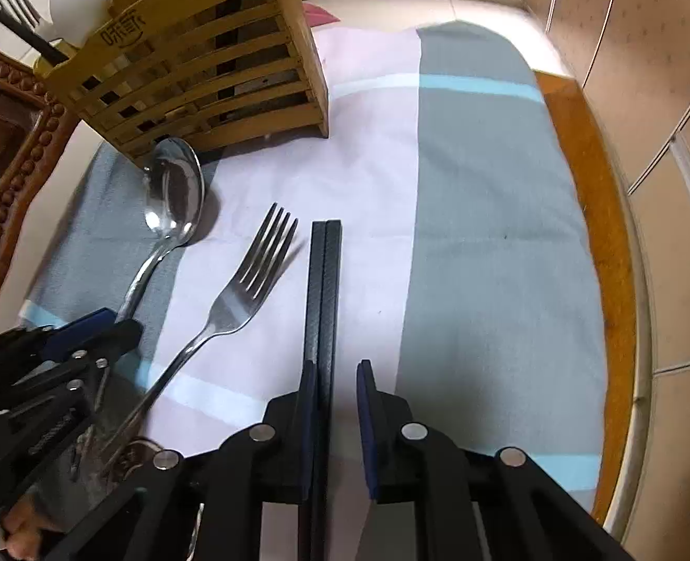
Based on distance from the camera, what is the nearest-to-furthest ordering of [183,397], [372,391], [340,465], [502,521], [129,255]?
[502,521] < [372,391] < [340,465] < [183,397] < [129,255]

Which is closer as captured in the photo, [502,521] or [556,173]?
[502,521]

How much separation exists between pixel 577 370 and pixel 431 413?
0.076 meters

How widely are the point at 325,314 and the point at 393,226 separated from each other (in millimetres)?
60

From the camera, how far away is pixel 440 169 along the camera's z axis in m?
0.178

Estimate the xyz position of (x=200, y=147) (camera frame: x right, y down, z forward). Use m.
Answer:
(-0.104, -0.098, 0.203)

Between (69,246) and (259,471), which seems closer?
(259,471)

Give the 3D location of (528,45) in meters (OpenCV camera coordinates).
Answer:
(0.198, -0.255, 0.235)

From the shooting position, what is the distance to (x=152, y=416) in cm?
15.5

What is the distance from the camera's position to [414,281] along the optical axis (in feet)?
0.516

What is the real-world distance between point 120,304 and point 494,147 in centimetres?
27.7

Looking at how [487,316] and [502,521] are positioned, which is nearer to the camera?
[502,521]

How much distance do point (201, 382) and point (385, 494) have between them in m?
0.131

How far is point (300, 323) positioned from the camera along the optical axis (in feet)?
0.532

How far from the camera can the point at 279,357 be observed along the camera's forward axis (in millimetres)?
157

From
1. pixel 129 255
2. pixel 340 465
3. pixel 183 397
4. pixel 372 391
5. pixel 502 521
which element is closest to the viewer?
pixel 502 521

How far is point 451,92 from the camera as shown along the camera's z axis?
0.196 meters

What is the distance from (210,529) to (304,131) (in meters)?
0.232

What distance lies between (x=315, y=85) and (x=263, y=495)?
0.209 meters

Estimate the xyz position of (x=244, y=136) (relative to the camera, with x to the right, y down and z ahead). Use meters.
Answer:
(-0.069, -0.100, 0.199)

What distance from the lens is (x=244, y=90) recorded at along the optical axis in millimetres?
180

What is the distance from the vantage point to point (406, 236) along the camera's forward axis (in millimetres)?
168

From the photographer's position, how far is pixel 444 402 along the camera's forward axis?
13.3cm
